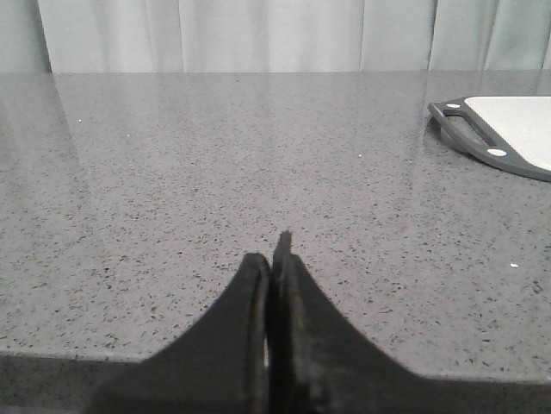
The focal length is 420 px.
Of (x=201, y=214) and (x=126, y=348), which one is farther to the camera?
(x=201, y=214)

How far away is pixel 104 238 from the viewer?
11.11 inches

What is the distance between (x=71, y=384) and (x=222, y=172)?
0.690 ft

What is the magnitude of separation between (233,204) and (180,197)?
4.5 cm

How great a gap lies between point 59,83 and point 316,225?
24.65 inches

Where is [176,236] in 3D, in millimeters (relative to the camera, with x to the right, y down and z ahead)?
(-66, 33, 282)

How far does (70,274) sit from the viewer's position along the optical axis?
0.813 feet

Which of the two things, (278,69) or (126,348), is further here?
(278,69)

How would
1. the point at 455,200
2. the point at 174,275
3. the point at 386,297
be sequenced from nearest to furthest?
1. the point at 386,297
2. the point at 174,275
3. the point at 455,200

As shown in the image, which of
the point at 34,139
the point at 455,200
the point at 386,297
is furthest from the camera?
the point at 34,139

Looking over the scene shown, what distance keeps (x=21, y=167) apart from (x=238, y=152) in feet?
0.658

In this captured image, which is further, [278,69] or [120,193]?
[278,69]

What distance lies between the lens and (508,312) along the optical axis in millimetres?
210

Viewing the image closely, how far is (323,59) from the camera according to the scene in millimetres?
745

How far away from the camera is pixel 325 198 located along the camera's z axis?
0.323m

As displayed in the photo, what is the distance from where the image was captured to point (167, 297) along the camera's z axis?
0.228m

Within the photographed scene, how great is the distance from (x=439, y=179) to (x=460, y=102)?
0.738ft

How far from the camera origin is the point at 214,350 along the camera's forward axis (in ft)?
0.227

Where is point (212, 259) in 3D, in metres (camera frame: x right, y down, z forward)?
(-0.039, 0.043, 0.258)

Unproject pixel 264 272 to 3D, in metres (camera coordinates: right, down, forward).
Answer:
(-0.003, 0.022, 0.111)

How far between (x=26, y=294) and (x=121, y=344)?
0.074 meters

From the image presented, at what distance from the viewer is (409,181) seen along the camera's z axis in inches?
13.66

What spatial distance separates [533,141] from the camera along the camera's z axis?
40.5 centimetres
